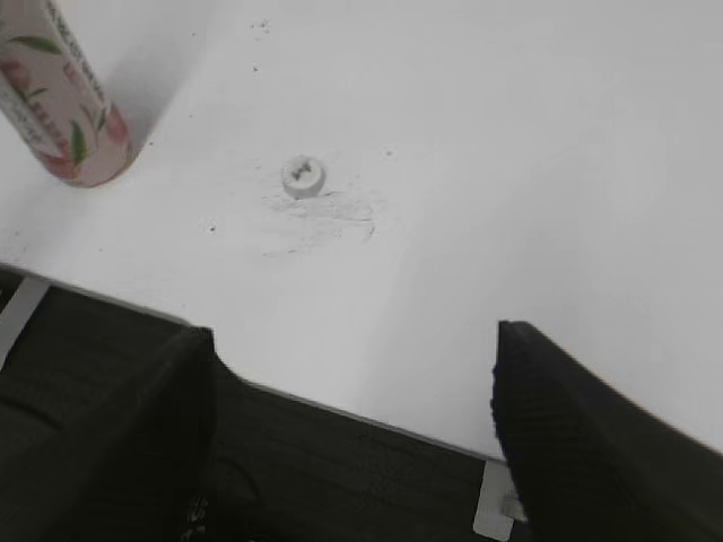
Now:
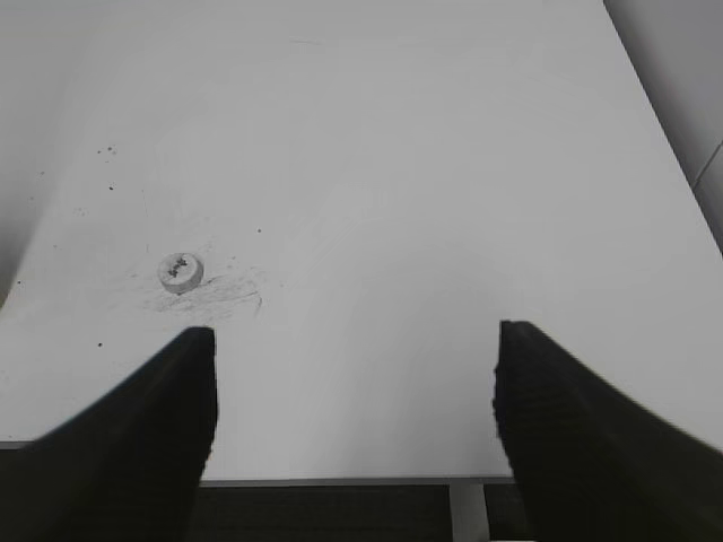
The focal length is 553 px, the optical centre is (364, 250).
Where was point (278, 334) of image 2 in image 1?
[382, 269]
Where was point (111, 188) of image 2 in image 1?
[254, 68]
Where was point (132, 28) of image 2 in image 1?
out of view
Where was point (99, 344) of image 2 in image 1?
[211, 229]
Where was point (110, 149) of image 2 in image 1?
[263, 26]
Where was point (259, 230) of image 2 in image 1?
[389, 154]
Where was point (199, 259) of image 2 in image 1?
[324, 168]
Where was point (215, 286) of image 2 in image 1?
[332, 200]
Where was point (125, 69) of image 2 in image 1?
out of view
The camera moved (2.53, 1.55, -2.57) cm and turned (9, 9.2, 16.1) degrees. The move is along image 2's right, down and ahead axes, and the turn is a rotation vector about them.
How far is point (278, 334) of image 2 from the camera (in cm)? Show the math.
Match in image 1: (382, 269)
Lens distortion: small
With the camera's turn undone = (382, 269) rotated by (-9, -9.2, -16.1) degrees = (310, 363)
Disparity in x = 310 - 278 = 32 px
Pixels from centre = 310 - 364 = -54 px
Depth = (focal length × move right - pixels from centre × move ahead) / disparity = (553 × 2.53 - (-54) × (-2.57)) / 32 = (1399.09 - 138.78) / 32 = 1260.31 / 32 = 39.4 cm
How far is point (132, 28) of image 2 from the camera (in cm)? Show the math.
Match in image 1: out of view, so can't triangulate
Depth by eye ≈ 61.2 cm
